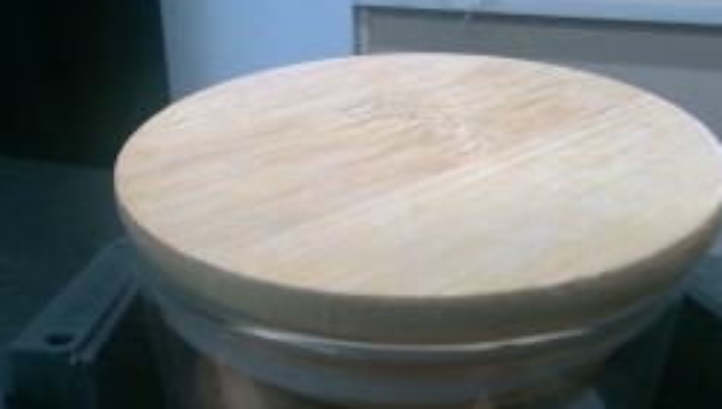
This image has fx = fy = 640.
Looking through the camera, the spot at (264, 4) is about 147.6 centimetres away.
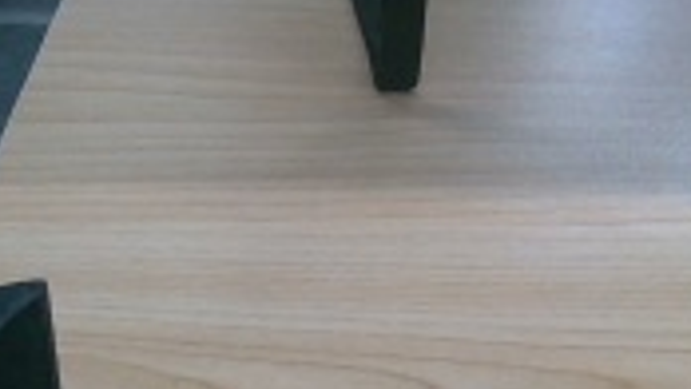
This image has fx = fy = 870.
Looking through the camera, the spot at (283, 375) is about 15.3 centimetres away.
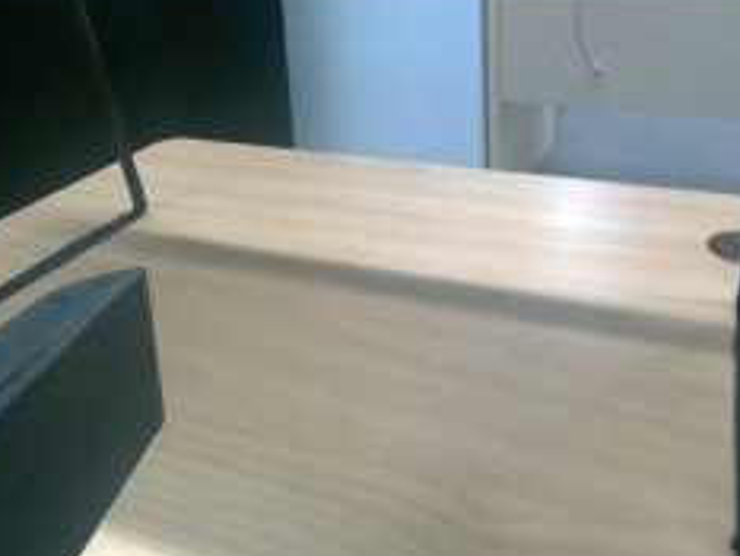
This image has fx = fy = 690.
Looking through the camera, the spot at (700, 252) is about 39.4 centimetres away.
